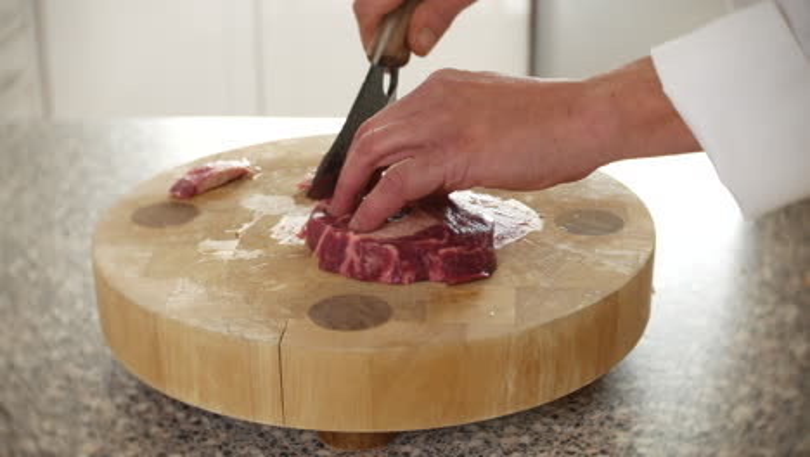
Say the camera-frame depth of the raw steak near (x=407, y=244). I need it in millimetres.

about 1141 millimetres

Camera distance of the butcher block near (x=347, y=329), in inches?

about 42.0 inches

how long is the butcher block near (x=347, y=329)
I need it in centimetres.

about 37.9 centimetres

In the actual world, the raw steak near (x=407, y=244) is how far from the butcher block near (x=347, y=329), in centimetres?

about 10.3 centimetres

